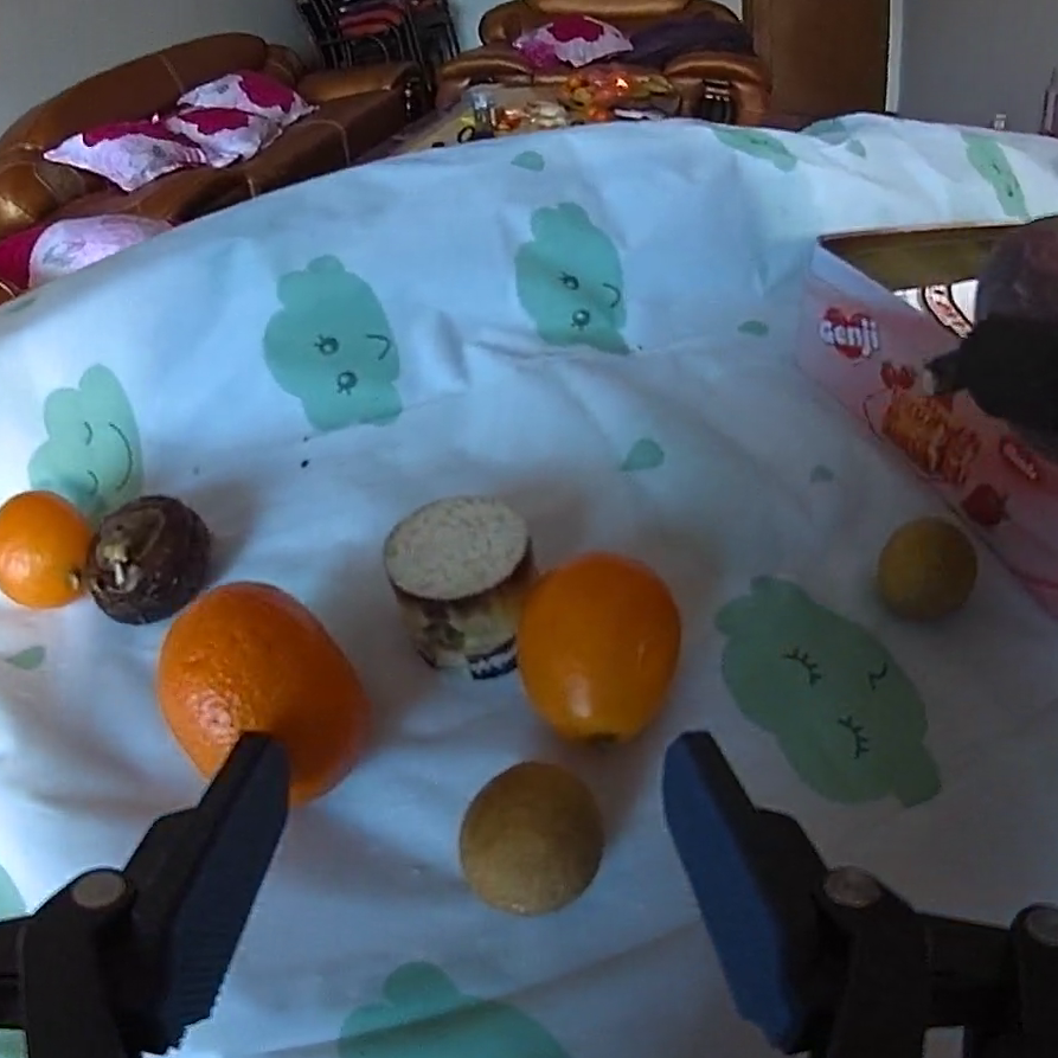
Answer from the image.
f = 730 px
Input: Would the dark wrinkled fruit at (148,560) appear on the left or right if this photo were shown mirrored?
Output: Right
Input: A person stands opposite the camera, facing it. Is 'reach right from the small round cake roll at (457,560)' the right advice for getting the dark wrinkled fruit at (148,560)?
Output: Yes
